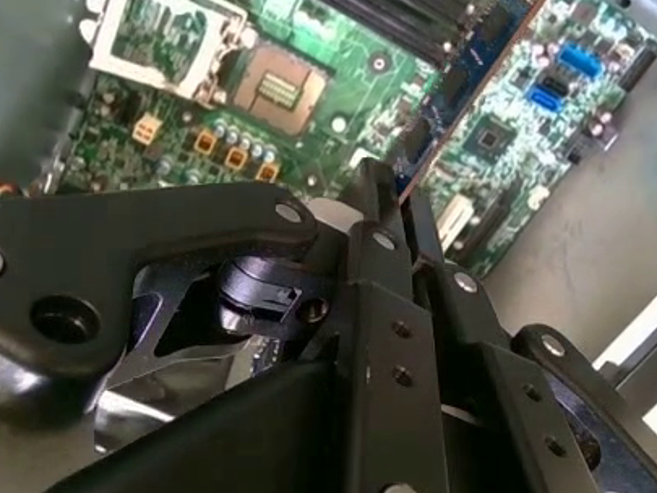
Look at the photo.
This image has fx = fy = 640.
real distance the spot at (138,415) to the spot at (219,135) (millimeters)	151
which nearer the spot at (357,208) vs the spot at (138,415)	spot at (357,208)
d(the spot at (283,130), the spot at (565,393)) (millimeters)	261
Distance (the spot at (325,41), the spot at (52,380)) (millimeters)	278
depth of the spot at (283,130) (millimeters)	343
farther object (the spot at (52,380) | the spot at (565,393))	spot at (565,393)
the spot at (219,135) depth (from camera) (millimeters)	341
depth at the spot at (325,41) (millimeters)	319
